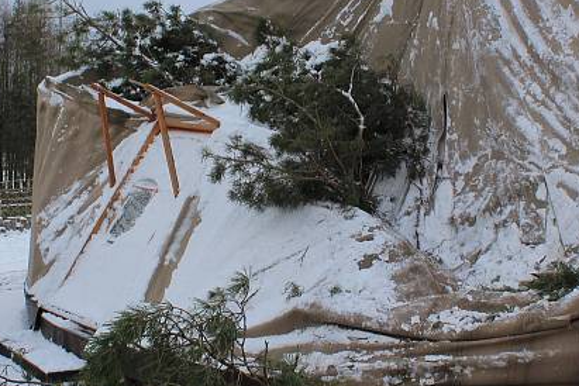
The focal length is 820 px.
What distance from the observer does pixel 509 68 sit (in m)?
5.15

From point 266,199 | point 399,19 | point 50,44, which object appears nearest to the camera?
point 266,199

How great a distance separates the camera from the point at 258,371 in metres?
2.92

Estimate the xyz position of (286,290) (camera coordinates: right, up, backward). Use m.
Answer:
(-0.02, -0.52, -4.36)

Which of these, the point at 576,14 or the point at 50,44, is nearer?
the point at 576,14

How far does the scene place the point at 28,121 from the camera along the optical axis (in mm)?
27302

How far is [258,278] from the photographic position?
4.63 m

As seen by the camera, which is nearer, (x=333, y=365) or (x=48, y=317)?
(x=333, y=365)

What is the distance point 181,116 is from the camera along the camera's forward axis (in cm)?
593

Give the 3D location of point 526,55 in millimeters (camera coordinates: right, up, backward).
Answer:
(1490, 866, -5167)

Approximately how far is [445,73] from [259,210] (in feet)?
5.02

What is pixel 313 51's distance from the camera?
6021 mm

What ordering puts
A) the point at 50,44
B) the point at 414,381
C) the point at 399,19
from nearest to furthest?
the point at 414,381 < the point at 399,19 < the point at 50,44

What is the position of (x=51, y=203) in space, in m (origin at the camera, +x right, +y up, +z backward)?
(-2.05, -0.09, -7.02)

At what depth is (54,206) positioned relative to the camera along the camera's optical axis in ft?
22.9

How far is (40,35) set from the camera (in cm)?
2834

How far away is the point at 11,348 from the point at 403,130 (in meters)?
3.15

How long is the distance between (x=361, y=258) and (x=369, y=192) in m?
0.94

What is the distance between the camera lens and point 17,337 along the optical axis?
20.3 feet

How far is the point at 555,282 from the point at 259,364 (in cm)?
171

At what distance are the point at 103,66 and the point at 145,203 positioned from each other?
1805 mm

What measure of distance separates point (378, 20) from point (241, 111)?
1.24 m

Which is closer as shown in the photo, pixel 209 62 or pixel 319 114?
pixel 319 114
